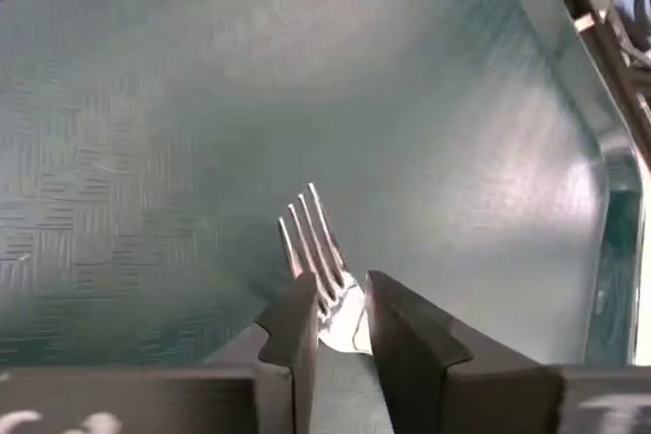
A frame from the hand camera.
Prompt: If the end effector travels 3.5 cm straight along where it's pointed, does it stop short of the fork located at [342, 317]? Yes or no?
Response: No.

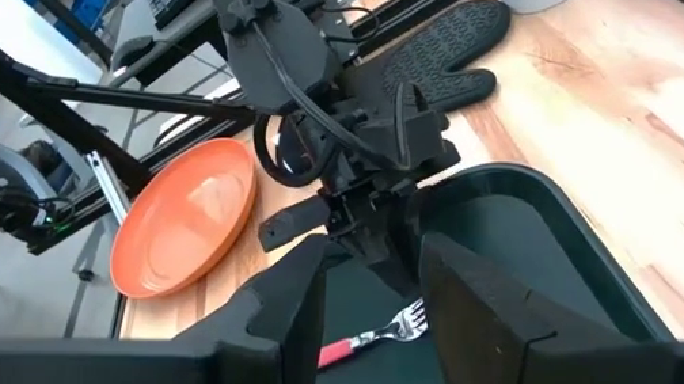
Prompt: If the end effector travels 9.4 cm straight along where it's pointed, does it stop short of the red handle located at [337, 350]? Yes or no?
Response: Yes.

